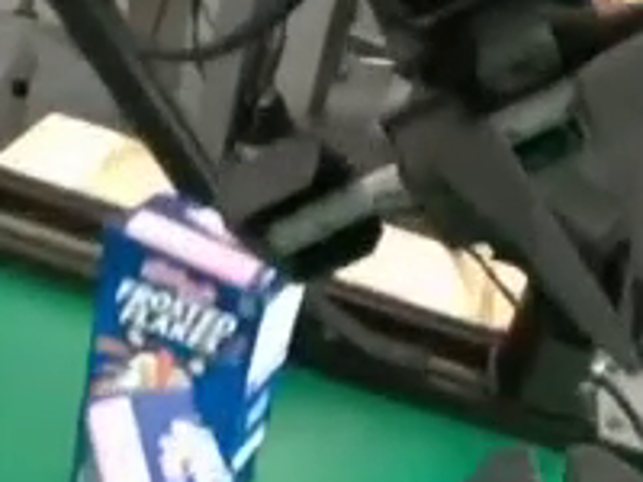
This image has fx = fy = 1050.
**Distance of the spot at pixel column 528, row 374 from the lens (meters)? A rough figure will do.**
0.55 m.

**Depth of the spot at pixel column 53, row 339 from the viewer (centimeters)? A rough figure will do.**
55 cm.

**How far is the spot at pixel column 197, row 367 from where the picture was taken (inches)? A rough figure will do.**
17 in.

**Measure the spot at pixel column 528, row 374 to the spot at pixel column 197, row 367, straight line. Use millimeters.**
198 mm.

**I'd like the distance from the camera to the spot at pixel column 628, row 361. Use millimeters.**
261 mm.

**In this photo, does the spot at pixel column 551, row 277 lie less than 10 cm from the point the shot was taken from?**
No.

